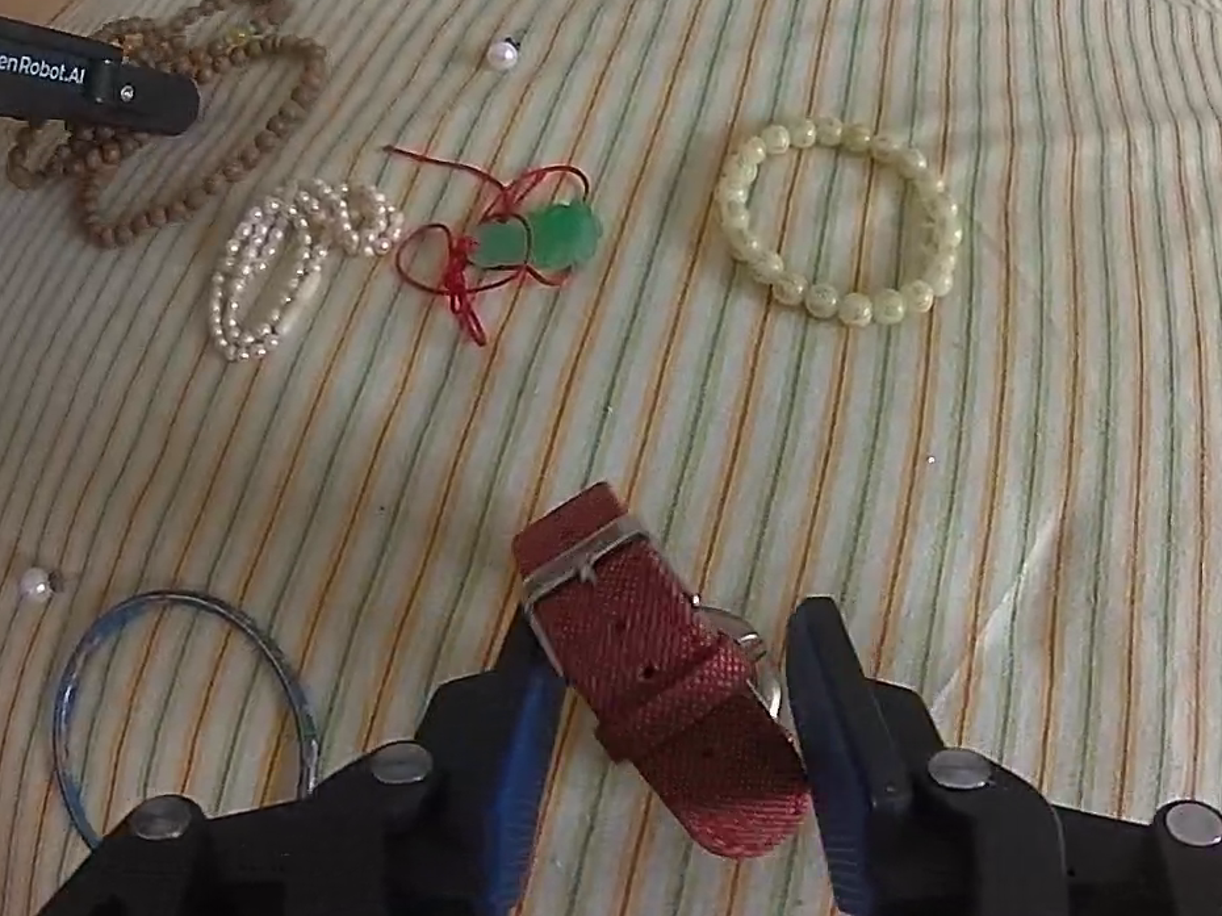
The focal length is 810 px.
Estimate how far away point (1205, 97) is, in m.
0.209
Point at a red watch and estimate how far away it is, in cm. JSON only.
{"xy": [670, 684], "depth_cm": 9.4}
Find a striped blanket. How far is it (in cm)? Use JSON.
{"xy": [1167, 506], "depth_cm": 15.7}
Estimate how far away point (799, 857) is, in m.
0.130
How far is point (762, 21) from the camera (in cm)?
21.8
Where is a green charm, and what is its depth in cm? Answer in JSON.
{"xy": [561, 239], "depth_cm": 18.5}
